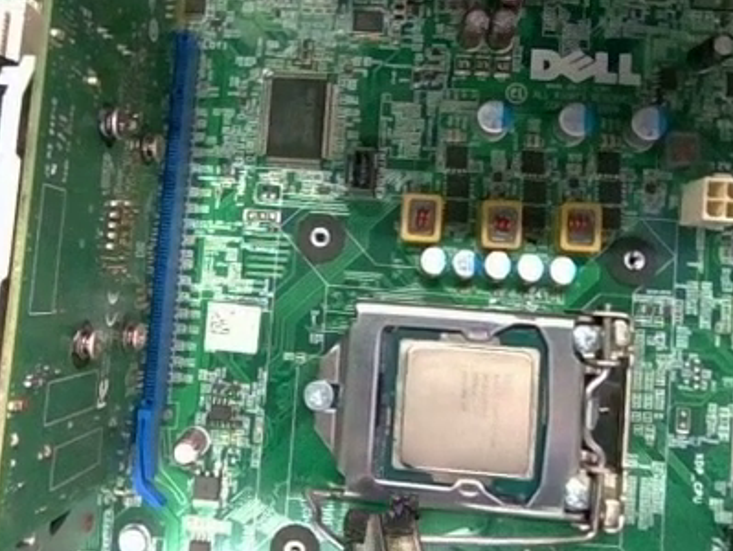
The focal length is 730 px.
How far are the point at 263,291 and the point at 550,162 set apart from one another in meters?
0.08

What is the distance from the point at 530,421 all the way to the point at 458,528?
0.101 feet

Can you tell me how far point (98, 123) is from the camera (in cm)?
12.8

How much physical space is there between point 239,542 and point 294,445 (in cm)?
2.7

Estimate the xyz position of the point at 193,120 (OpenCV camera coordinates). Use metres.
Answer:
(-0.043, -0.039, 0.179)

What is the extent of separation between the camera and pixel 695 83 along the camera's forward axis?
177mm

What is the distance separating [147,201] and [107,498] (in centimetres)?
7.5

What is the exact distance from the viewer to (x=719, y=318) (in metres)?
0.18

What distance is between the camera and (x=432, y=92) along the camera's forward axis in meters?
0.18

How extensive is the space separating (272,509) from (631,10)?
149 millimetres

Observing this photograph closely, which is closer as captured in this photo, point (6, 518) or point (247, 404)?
point (6, 518)

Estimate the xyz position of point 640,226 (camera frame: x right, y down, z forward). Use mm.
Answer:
(65, -12, 176)

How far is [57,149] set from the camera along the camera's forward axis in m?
0.11

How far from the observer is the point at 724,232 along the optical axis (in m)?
0.18

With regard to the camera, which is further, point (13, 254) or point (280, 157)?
point (280, 157)

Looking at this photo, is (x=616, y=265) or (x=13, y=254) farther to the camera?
(x=616, y=265)

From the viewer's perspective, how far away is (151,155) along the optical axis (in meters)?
0.15

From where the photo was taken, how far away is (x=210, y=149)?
0.18m

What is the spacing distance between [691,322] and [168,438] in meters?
0.13

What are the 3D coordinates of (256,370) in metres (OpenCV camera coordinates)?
(-0.027, 0.023, 0.177)

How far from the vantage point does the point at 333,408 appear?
6.90 inches
